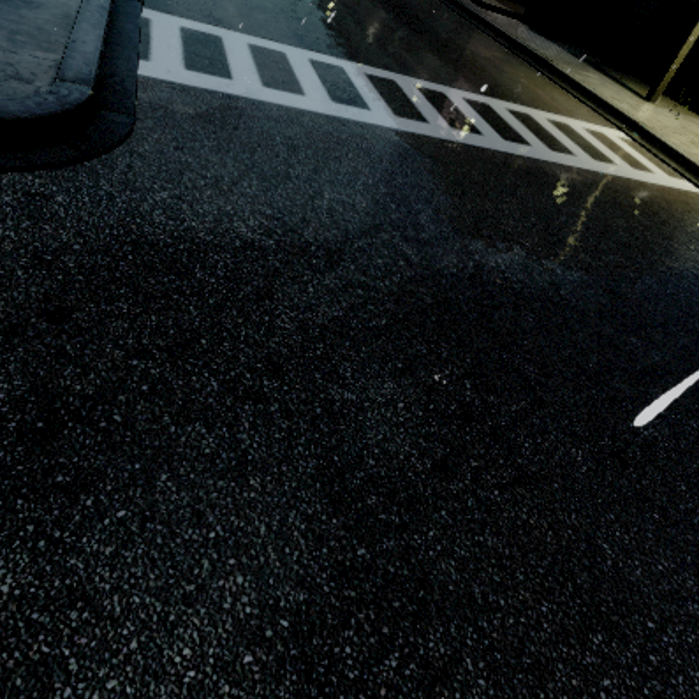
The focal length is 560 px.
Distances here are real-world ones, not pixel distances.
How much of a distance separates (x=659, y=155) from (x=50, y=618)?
520 inches

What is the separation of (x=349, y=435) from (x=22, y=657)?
1880 millimetres

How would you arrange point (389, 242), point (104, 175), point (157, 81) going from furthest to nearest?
point (157, 81)
point (389, 242)
point (104, 175)

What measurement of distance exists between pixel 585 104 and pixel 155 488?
46.9 feet

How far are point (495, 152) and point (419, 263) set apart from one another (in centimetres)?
423

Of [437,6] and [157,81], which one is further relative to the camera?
[437,6]

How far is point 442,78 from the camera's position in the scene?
35.9 feet

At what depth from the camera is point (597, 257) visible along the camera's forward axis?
680 cm

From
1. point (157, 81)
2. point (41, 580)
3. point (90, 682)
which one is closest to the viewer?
point (90, 682)

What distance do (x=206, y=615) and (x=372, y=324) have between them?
7.87 feet

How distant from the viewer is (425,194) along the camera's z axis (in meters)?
6.61

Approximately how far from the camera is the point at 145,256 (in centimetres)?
431

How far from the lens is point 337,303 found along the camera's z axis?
459cm

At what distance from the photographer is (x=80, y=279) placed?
3945mm

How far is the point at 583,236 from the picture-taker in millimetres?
7150

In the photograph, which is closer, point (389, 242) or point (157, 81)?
point (389, 242)

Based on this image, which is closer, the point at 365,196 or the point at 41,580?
the point at 41,580

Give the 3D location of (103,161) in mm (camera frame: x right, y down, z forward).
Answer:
(-2227, -1741, 5045)

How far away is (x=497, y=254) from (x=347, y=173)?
1969mm

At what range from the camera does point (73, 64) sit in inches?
221

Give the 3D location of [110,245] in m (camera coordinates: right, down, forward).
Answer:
(-1.79, -0.81, 4.27)

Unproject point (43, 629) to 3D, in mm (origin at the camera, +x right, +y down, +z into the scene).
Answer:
(-1225, 1096, 2541)

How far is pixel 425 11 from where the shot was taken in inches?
648
